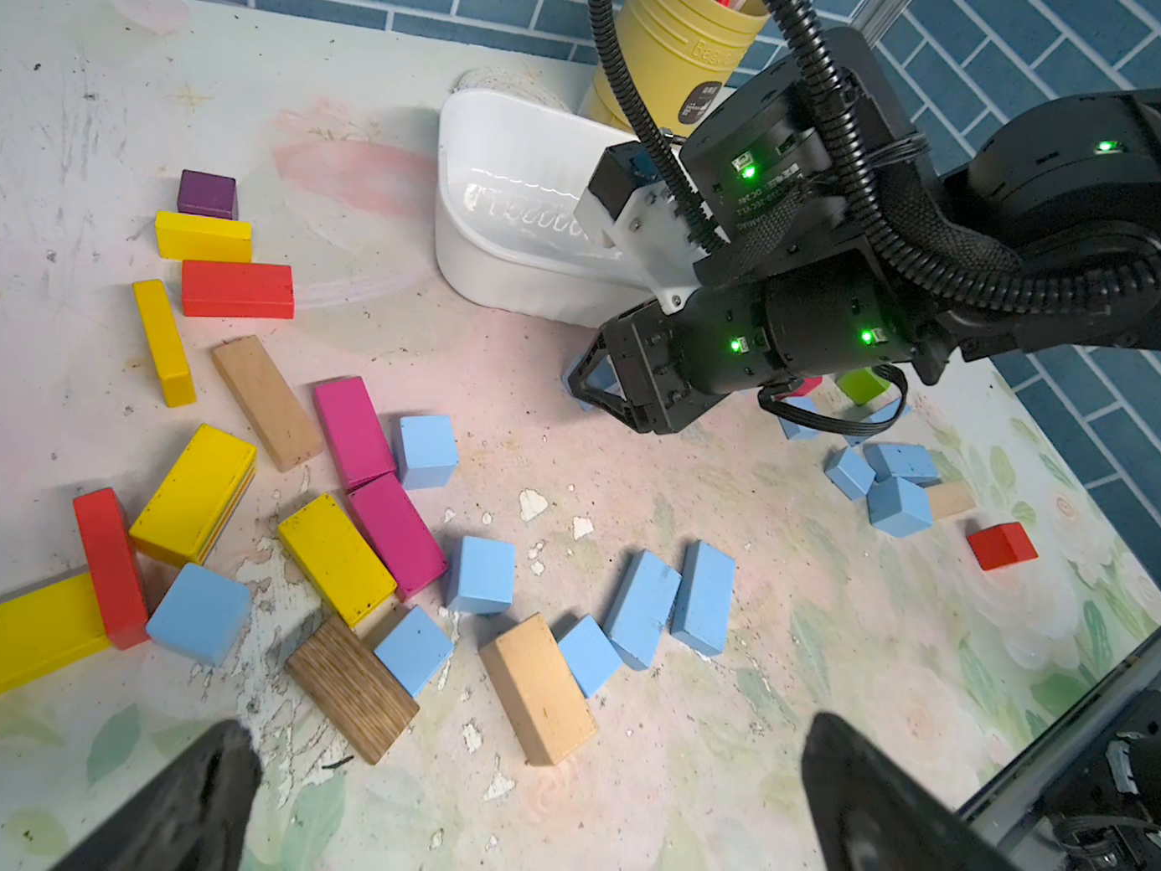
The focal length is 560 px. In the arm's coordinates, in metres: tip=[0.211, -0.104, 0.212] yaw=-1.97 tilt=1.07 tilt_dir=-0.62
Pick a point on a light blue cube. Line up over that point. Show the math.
Light blue cube: pixel (200, 617)
Spot straight below the gripper: (371, 760)
Error right in the picture ~ -0.079 m
Error up in the picture ~ 0.048 m
Picture right, in the arm's axes = (cos(yaw), sin(yaw)) = (cos(-1.97), sin(-1.97)) = (-0.389, -0.921)
Picture up, in the arm's axes = (-sin(yaw), cos(yaw)) = (0.921, -0.389)
Move = error right * picture right + error up * picture up = -0.079 * (-0.389, -0.921) + 0.048 * (0.921, -0.389) = (0.075, 0.054) m
Target = tip + move = (0.211, -0.104) + (0.075, 0.054) = (0.286, -0.050) m
Length of the move = sqrt(0.075**2 + 0.054**2) = 0.092 m
Lined up already (within 0.02 m)? 0.092 >= 0.02, so no
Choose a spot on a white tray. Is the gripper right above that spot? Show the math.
White tray: pixel (518, 153)
Spot straight below the gripper: (371, 760)
Error right in the picture ~ 0.060 m
Error up in the picture ~ 0.395 m
Picture right, in the arm's axes = (cos(yaw), sin(yaw)) = (cos(-1.97), sin(-1.97)) = (-0.389, -0.921)
Picture up, in the arm's axes = (-sin(yaw), cos(yaw)) = (0.921, -0.389)
Move = error right * picture right + error up * picture up = 0.060 * (-0.389, -0.921) + 0.395 * (0.921, -0.389) = (0.340, -0.209) m
Target = tip + move = (0.211, -0.104) + (0.340, -0.209) = (0.551, -0.313) m
Length of the move = sqrt(0.340**2 + (-0.209)**2) = 0.399 m
Lined up (within 0.02 m)? 0.399 >= 0.02, so no
